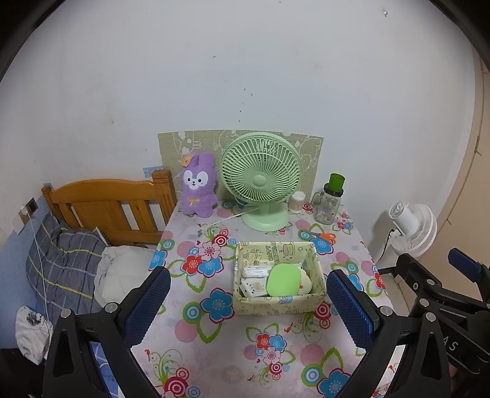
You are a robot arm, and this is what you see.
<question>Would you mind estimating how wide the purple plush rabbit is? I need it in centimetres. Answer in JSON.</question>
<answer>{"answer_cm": 11.9}</answer>
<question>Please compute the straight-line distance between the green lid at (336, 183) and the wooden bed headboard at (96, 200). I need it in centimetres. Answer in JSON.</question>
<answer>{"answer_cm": 104.2}</answer>
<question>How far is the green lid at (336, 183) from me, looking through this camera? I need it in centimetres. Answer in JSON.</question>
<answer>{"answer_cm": 56.2}</answer>
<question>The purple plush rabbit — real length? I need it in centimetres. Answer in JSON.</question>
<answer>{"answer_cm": 22.2}</answer>
